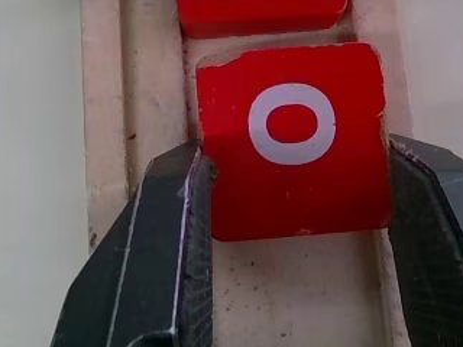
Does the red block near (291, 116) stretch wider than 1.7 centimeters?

Yes

